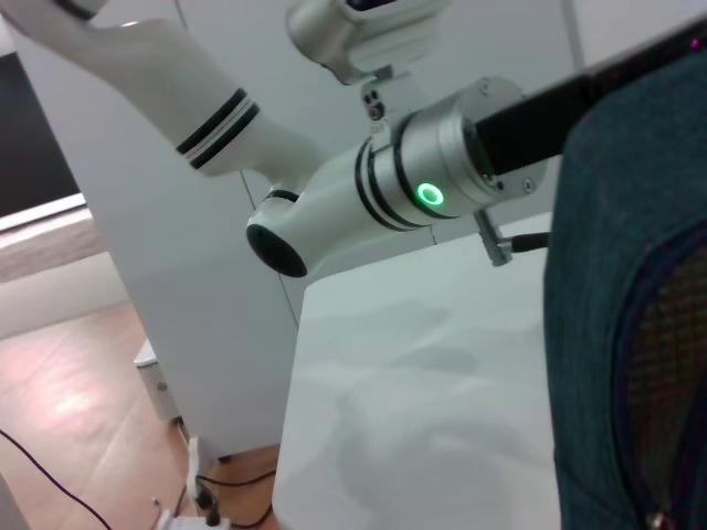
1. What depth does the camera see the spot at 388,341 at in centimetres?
54.0 centimeters
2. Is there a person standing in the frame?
No, there's nobody in view.
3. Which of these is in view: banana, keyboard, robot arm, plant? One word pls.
Arm
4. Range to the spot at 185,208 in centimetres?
155.7 centimeters
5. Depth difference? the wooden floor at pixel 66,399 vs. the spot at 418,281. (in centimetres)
172.2 centimeters
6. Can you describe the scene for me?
A white robot arm with black bands and a lit ring on its wrist reaches over a white tabletop. A dark blue-green fabric item with a mesh panel fills the right side of the view. Behind are pale grey panels, with cables on a brownish floor at the lower left.
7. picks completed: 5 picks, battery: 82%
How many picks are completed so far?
5 picks are completed.
